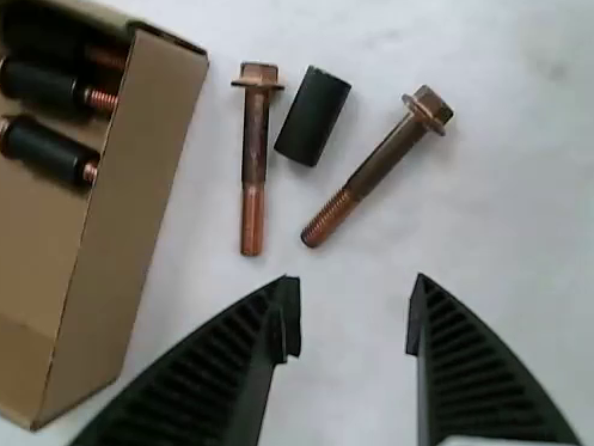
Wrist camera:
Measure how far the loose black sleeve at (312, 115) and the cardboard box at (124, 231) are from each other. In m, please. About 0.089 m.
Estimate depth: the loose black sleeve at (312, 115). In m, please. About 0.208 m.
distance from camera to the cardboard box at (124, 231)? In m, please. About 0.223 m.
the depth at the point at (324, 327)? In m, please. About 0.227 m.
